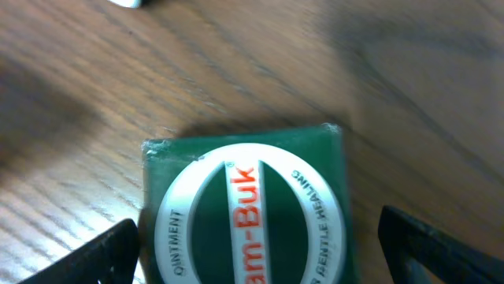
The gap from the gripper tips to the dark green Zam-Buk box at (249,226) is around 1.7 cm.
